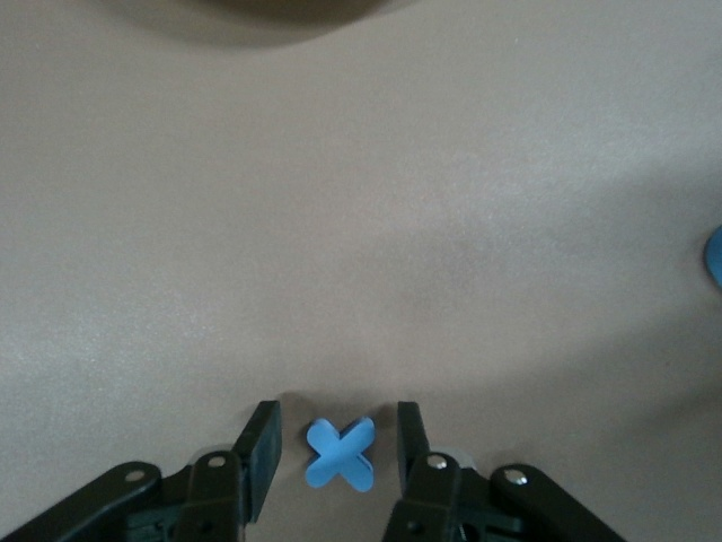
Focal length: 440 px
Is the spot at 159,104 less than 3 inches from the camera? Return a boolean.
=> False
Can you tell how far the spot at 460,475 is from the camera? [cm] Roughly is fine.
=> Roughly 11 centimeters.
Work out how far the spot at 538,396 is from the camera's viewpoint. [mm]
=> Maybe 166 millimeters.
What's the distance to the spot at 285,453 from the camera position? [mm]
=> The depth is 162 millimeters.
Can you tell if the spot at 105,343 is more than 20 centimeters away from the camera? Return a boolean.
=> False
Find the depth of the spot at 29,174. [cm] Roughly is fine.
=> The camera is 17 centimeters from the spot at 29,174.
